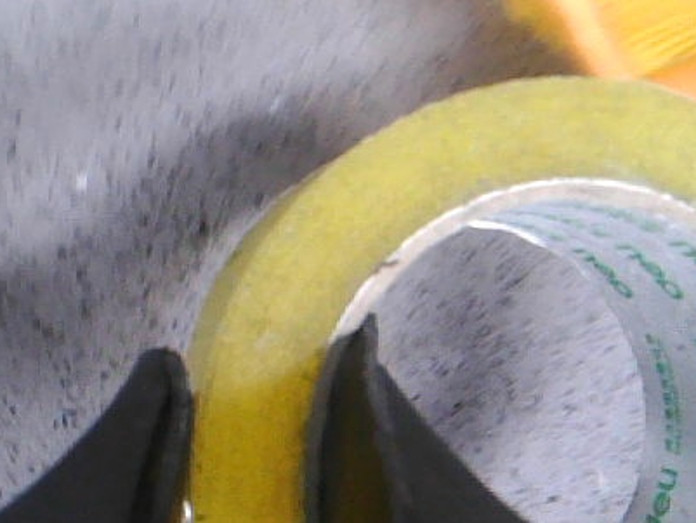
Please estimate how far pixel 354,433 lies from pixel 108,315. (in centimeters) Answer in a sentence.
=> That's roughly 13.3 centimeters.
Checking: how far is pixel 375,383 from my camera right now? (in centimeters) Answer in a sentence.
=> I'd say 10.5 centimeters.
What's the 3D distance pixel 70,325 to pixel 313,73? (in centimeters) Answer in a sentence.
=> My estimate is 9.8 centimeters.
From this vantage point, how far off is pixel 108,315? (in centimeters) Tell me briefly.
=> Approximately 21.8 centimeters.
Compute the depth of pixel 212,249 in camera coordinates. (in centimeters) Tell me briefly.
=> 23.0 centimeters or so.
